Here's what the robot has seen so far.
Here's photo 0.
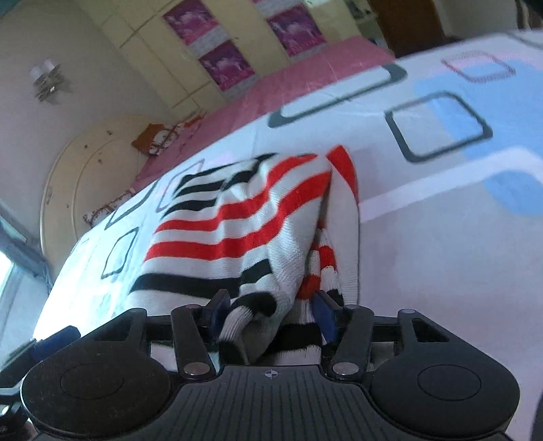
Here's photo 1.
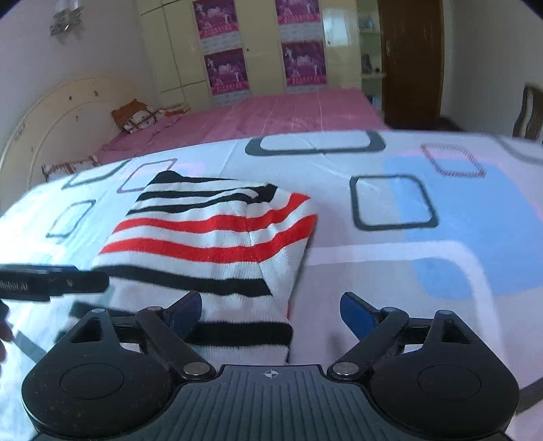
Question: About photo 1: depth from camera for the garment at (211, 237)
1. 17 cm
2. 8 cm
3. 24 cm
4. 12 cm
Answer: 3

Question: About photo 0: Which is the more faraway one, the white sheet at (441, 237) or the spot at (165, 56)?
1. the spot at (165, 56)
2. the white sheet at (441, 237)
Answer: 1

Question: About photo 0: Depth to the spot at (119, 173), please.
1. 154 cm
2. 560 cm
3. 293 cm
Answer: 1

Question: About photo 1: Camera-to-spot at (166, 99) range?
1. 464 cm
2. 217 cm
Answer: 2

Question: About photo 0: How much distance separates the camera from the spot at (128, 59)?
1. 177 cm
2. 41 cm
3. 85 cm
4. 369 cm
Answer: 1

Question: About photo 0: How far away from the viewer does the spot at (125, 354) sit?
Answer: 5 cm.

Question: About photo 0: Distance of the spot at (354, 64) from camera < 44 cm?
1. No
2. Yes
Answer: 1

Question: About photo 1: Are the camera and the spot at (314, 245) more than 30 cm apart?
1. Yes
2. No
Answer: 2

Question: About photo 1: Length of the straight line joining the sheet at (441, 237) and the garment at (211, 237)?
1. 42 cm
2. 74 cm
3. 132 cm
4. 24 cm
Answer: 4

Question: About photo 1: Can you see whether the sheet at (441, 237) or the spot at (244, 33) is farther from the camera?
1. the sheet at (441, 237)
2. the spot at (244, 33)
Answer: 2

